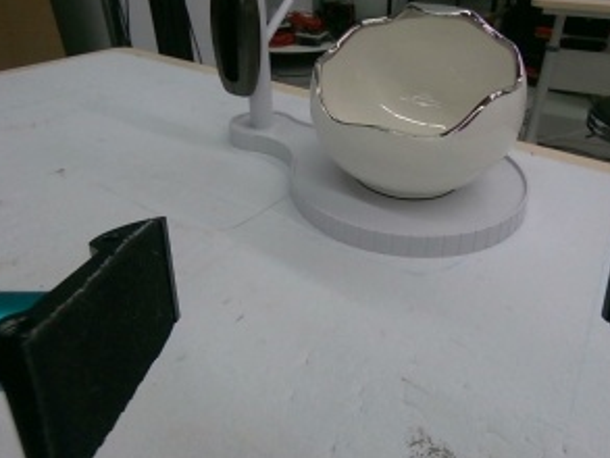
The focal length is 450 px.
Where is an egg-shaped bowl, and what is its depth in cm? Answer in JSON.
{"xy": [419, 75], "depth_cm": 32.8}
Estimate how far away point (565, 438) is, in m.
0.172
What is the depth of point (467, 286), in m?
0.244
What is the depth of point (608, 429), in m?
0.175
